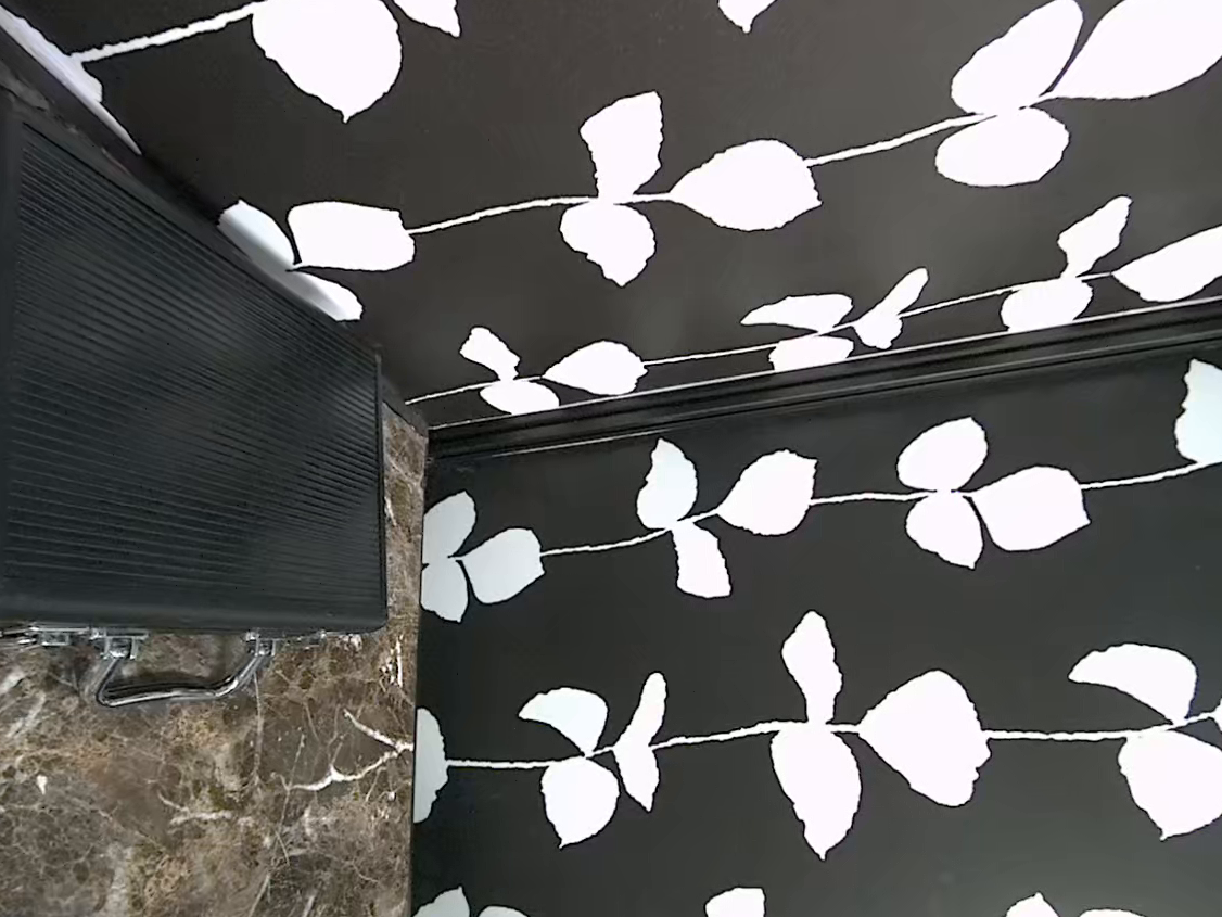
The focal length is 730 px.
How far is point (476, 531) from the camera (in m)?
0.834
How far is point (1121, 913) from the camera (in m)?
0.584
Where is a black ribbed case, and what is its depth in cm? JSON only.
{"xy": [127, 465], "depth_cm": 33.7}
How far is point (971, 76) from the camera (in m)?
0.437
